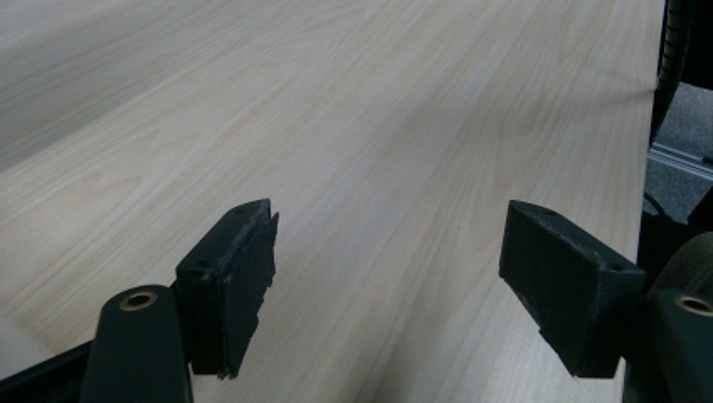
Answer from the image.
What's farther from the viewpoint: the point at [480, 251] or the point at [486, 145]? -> The point at [486, 145]
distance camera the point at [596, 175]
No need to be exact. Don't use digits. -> Twenty-one centimetres
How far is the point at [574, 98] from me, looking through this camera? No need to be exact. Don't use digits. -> Twenty-five centimetres
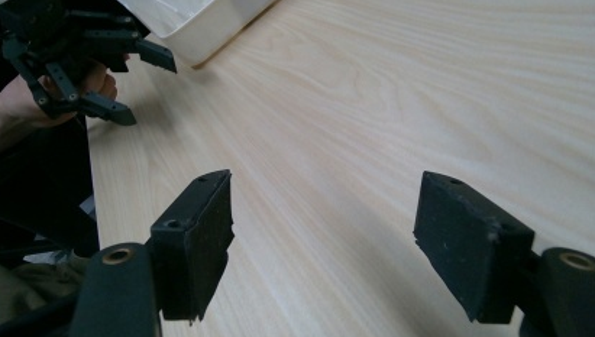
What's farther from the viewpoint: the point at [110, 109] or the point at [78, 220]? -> The point at [78, 220]
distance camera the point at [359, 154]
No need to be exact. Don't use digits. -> Twenty centimetres
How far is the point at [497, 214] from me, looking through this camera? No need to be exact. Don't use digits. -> Seven centimetres
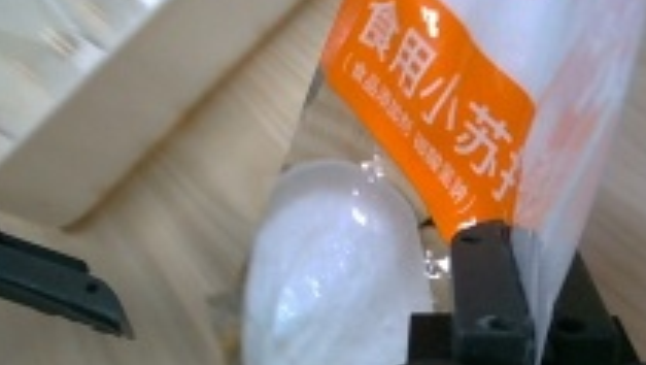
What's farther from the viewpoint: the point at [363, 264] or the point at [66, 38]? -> The point at [66, 38]
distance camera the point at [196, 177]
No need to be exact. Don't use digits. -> Thirty centimetres
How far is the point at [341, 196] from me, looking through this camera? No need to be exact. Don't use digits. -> Seventeen centimetres
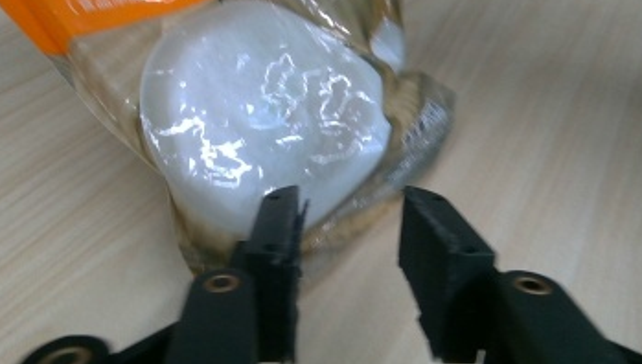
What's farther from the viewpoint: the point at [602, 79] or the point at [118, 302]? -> The point at [602, 79]
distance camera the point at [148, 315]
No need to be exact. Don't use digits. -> Fourteen centimetres
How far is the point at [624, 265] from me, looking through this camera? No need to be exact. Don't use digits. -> Seventeen centimetres
